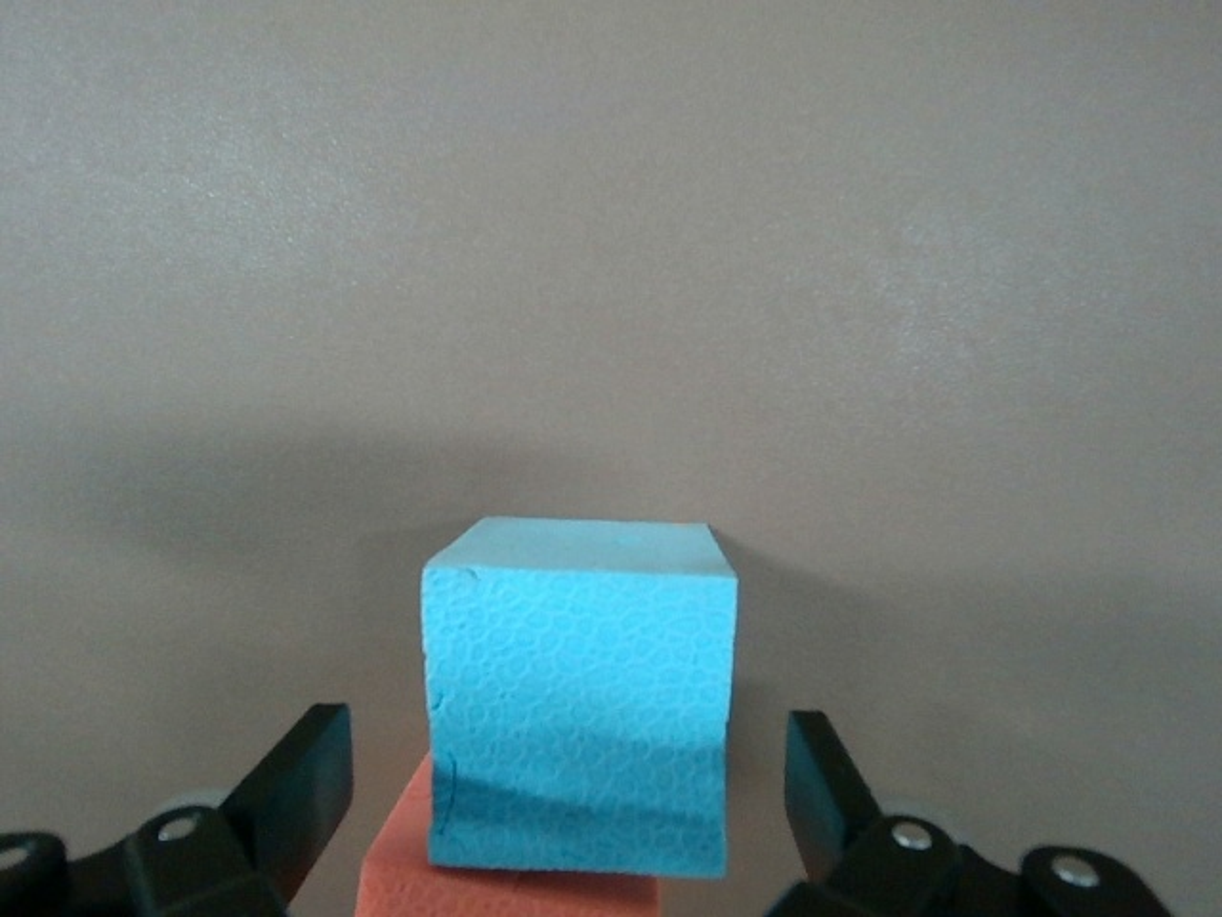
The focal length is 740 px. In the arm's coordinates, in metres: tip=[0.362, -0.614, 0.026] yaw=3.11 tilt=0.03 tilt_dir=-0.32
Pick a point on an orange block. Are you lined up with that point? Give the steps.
Orange block: pixel (501, 883)
Spot straight below the gripper: (570, 746)
Error right in the image: about -0.010 m
Error up in the image: about -0.009 m
Image right, in the arm's axes = (cos(yaw), sin(yaw)) = (cos(3.11), sin(3.11)) = (-1.000, 0.032)
Image up, in the arm's axes = (-sin(yaw), cos(yaw)) = (-0.032, -1.000)
Move = error right * image right + error up * image up = -0.010 * (-1.000, 0.032) + (-0.009) * (-0.032, -1.000) = (0.010, 0.009) m
Target = tip + move = (0.362, -0.614) + (0.010, 0.009) = (0.372, -0.605) m
Distance to move = sqrt(0.010^2 + 0.009^2) = 0.013 m
Lined up (within 0.02 m)? 0.013 < 0.02, so yes
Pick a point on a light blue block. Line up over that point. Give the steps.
Light blue block: pixel (577, 694)
Spot straight below the gripper: (570, 746)
Error right in the image: about 0.005 m
Error up in the image: about 0.026 m
Image right, in the arm's axes = (cos(yaw), sin(yaw)) = (cos(3.11), sin(3.11)) = (-1.000, 0.032)
Image up, in the arm's axes = (-sin(yaw), cos(yaw)) = (-0.032, -1.000)
Move = error right * image right + error up * image up = 0.005 * (-1.000, 0.032) + 0.026 * (-0.032, -1.000) = (-0.006, -0.026) m
Target = tip + move = (0.362, -0.614) + (-0.006, -0.026) = (0.356, -0.640) m
Distance to move = sqrt((-0.006)^2 + (-0.026)^2) = 0.027 m
Lined up to begin with (within 0.02 m)? 0.027 >= 0.02, so no
